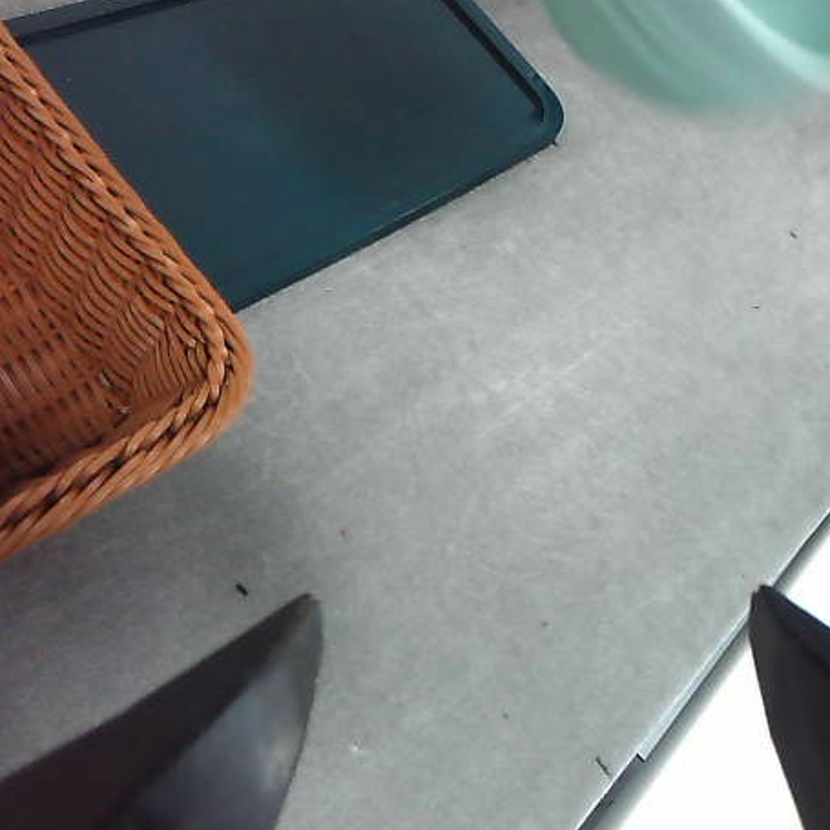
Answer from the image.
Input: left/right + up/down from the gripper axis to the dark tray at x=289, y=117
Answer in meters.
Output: left by 0.122 and up by 0.065
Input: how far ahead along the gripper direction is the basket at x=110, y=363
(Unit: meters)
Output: 0.190
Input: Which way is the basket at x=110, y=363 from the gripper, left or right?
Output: left
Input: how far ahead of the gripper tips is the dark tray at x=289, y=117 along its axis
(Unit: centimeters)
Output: 32.3
